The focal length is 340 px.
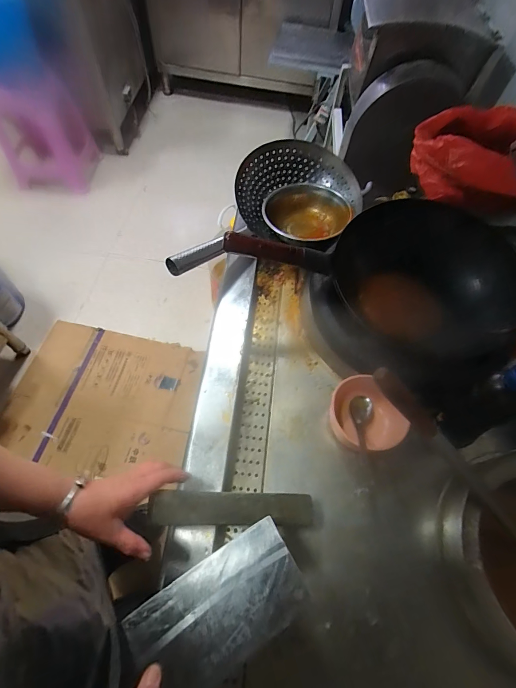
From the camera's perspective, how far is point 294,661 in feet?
1.46

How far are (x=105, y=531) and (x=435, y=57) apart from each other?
1616 mm

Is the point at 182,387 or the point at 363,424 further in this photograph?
the point at 182,387

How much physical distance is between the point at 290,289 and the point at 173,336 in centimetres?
94.8

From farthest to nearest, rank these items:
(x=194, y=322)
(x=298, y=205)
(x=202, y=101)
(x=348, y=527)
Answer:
(x=202, y=101)
(x=194, y=322)
(x=298, y=205)
(x=348, y=527)

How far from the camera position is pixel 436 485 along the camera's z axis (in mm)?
549

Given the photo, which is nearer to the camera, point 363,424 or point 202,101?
point 363,424

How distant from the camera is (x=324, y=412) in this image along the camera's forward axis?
0.61 meters

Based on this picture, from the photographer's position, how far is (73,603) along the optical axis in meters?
0.43

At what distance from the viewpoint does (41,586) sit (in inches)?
15.34

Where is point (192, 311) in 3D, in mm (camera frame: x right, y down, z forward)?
(-310, -153, 1580)

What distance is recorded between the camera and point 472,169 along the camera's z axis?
79.1cm

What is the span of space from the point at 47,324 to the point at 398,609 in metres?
1.52

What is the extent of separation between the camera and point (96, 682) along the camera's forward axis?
41.3cm

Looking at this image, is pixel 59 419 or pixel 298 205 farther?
pixel 59 419

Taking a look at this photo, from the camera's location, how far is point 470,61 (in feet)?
3.77

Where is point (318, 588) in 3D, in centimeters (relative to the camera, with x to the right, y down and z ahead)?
(8.6, 35.0, 48.2)

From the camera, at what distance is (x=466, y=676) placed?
42.9 cm

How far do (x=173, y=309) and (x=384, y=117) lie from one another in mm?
1136

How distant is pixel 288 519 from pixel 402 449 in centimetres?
23.5

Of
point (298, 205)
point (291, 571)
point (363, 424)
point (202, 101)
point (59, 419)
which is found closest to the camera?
point (291, 571)

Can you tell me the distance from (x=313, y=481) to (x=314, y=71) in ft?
7.09

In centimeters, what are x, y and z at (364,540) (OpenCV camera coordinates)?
(16.2, 29.9, 51.3)
